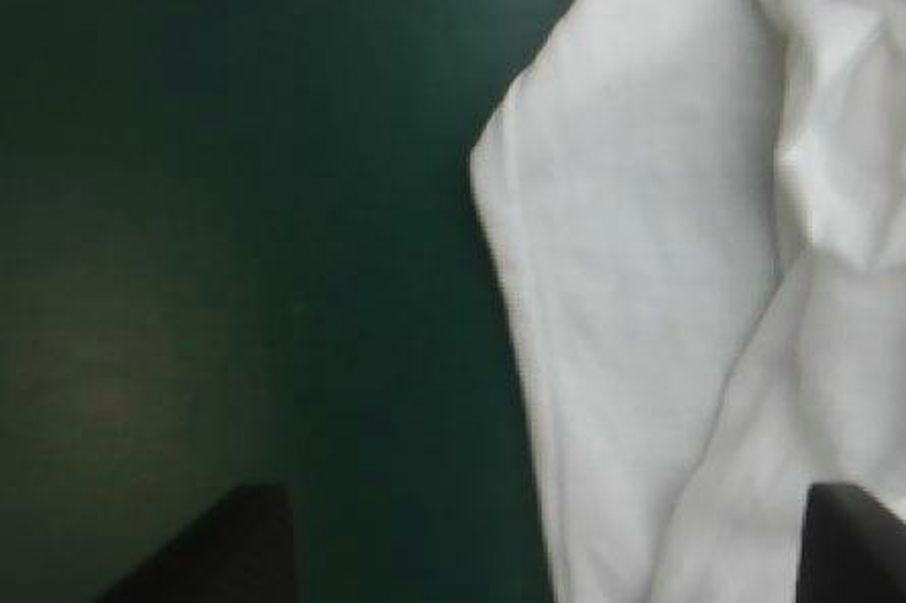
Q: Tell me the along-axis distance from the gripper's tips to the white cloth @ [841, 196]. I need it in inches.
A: 3.5 inches
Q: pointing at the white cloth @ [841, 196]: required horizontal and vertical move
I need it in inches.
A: 2.2 inches right, 0.8 inches up
